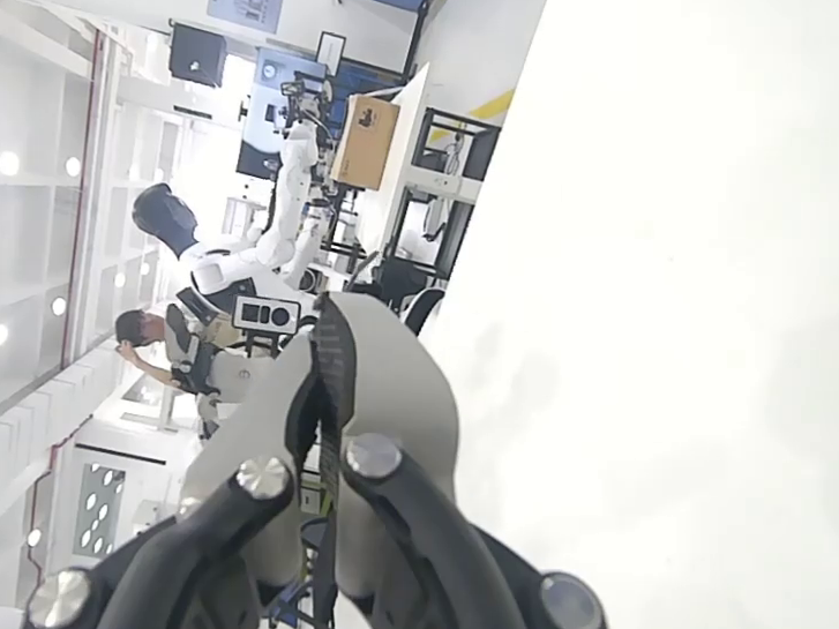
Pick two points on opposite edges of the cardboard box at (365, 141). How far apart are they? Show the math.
Real size ≈ 30.4 cm
Endpoints: (355, 186), (376, 97)
Apparent size = √((376 - 355)² + (186 - 97)²) = 91 px
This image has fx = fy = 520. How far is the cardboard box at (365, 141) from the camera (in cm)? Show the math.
Distance from the camera = focal length · real size / apparent size = 520 · 30.4 / 91 = 173.7 cm
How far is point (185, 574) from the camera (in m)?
0.07
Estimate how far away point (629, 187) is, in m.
0.34
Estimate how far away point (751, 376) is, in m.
0.23
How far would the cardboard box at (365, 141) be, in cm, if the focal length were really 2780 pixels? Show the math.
Distance from the camera = focal length · real size / apparent size = 2780 · 30.4 / 91 = 928.7 cm
